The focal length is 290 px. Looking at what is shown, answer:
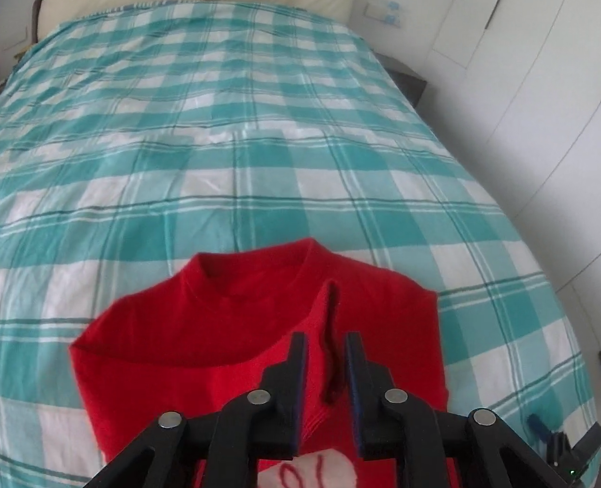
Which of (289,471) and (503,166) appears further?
(503,166)

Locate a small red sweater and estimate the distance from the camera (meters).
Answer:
[214, 329], 0.281 meters

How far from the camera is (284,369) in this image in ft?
0.299

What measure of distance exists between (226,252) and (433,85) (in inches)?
70.62

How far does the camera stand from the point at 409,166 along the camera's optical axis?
0.538m

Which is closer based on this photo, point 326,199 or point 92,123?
point 326,199

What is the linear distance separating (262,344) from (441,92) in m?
1.788

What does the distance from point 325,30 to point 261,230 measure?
3.794 feet

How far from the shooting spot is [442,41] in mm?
1329

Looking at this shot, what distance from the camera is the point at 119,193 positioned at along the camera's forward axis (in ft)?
1.218

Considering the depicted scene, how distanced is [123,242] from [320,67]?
34.33 inches

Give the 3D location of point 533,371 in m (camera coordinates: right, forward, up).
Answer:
(0.351, 0.303, -0.189)

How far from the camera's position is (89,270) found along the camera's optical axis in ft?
0.933

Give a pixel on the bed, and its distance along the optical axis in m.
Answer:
(232, 141), 0.508 m

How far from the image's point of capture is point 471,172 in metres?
1.315

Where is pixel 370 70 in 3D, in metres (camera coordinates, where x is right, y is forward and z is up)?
(0.258, 0.965, 0.684)

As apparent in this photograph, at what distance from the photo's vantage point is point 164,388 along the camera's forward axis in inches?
8.95

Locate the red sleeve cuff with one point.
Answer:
(331, 357)

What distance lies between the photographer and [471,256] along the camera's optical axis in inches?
16.05

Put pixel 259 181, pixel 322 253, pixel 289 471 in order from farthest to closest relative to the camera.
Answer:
pixel 259 181 > pixel 322 253 > pixel 289 471
